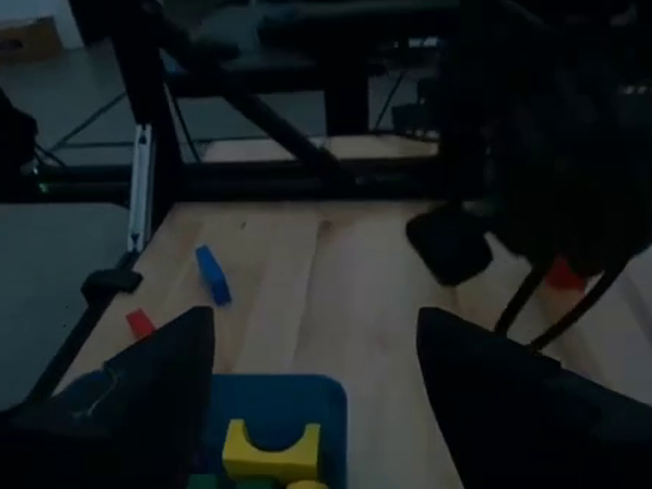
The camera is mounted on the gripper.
From the viewpoint of this photo, the yellow arch @ (273, 449) is 30.6 centimetres away.
The distance from the camera to the point at (265, 129) is 55.3 centimetres.
The distance from the camera to the point at (260, 191) is 60.3 centimetres.
